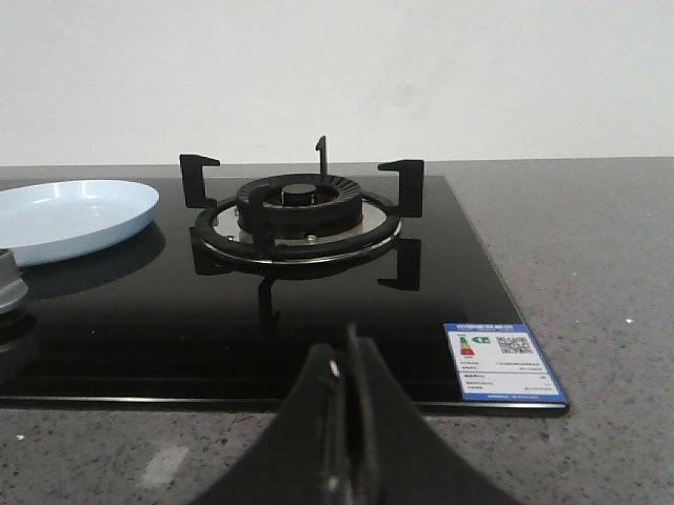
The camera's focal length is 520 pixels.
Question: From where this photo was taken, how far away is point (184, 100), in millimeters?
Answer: 704 mm

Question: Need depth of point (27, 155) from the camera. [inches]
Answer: 29.4 in

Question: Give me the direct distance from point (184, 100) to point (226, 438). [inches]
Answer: 22.4 in

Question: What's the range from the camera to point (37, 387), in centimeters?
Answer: 25.8 cm

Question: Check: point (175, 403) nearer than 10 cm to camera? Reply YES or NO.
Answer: NO

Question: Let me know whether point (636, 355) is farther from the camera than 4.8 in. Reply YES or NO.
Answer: YES

